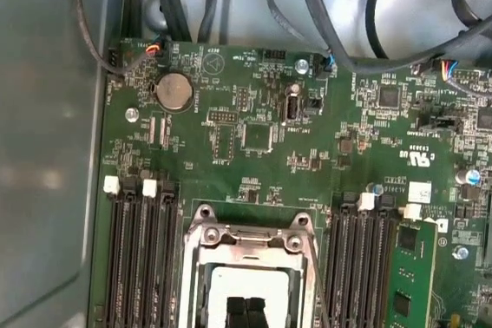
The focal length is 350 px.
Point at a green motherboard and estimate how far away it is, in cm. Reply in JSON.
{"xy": [265, 135], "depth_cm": 19.7}
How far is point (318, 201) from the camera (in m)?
0.197
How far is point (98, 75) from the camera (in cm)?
19.0
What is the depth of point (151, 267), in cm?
19.5
